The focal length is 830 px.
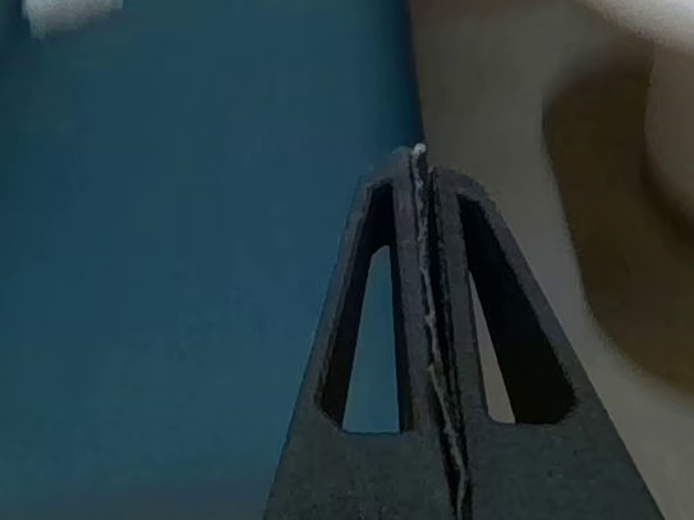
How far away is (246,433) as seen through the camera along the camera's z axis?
2.020 ft

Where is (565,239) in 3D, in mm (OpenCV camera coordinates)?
(328, -33, 1255)

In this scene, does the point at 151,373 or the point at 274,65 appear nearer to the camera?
the point at 151,373

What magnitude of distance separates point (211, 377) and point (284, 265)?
0.119m

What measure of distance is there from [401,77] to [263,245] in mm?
254

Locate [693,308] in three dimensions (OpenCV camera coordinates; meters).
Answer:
(0.475, 0.065, 1.149)

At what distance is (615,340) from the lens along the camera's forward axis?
1138mm

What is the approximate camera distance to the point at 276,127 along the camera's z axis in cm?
82.7

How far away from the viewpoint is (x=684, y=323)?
3.723 feet

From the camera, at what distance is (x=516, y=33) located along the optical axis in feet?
5.194

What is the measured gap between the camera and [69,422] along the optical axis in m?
0.648

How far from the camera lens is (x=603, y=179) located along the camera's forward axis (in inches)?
51.95

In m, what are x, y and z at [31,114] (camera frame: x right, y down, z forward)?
(-0.355, -0.165, 0.918)

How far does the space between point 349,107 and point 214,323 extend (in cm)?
27.3

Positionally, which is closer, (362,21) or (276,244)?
(276,244)

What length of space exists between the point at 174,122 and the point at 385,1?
0.935 ft

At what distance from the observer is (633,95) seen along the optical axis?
1.423 meters

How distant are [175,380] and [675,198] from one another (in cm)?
80.6

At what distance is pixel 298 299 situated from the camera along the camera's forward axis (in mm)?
687

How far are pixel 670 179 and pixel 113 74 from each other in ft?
2.476
